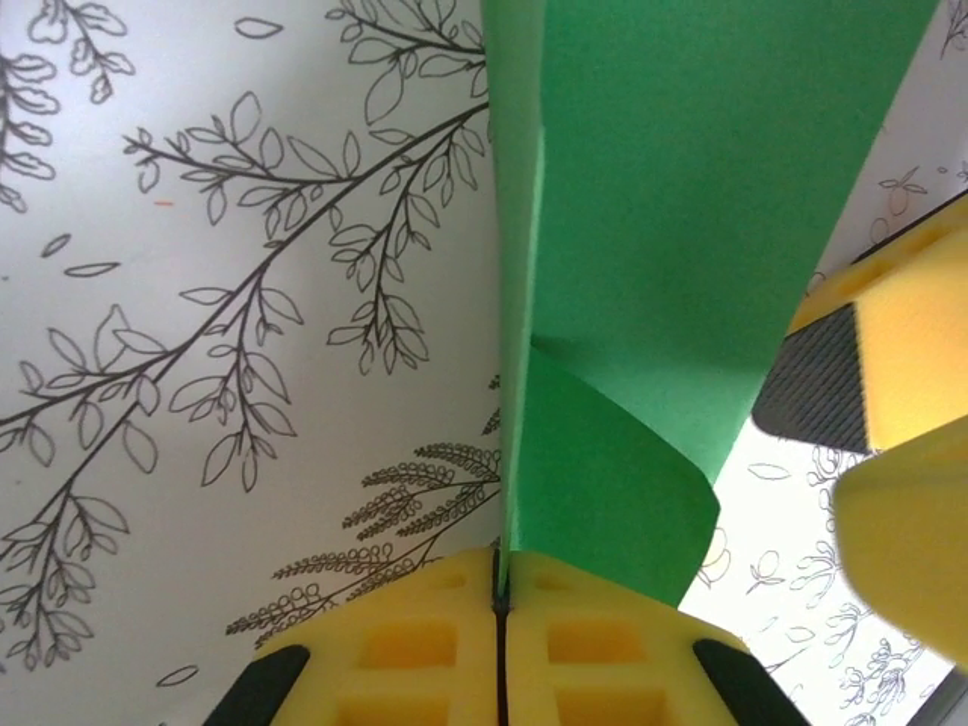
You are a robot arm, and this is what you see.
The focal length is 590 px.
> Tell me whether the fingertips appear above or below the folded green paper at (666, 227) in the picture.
below
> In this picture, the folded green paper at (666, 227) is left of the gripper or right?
right
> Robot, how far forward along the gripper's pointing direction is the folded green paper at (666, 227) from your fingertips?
0.038m
